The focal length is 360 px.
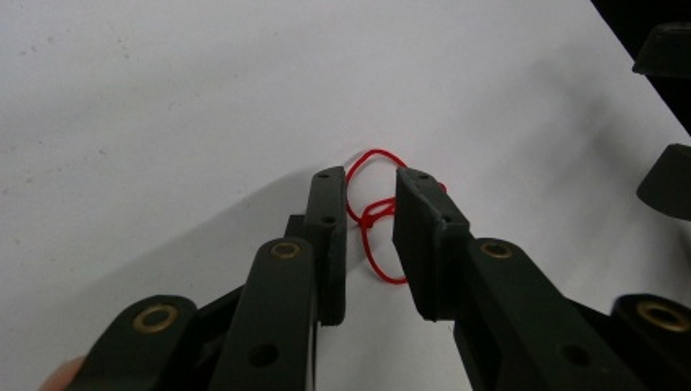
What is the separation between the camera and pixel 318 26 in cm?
13.2

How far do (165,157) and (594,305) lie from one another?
0.185 meters

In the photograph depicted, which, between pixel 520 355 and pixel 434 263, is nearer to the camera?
pixel 520 355

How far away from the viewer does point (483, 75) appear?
0.565 feet

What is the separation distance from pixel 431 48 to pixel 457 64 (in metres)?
0.016

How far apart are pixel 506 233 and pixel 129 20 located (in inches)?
5.96

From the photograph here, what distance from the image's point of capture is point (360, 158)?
12.1 centimetres

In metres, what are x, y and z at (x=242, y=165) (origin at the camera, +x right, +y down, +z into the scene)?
(-0.030, -0.009, 0.103)

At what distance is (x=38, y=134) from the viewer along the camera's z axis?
83mm

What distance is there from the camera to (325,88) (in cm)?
12.5

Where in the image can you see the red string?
[372, 214]

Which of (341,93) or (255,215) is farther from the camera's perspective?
(341,93)

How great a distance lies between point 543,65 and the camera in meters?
0.204

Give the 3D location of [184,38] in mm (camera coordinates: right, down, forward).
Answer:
(-49, -48, 106)

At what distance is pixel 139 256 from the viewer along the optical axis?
0.084 m

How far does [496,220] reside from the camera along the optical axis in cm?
14.5

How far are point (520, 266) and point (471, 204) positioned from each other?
82mm

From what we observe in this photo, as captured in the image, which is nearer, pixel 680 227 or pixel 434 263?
pixel 434 263
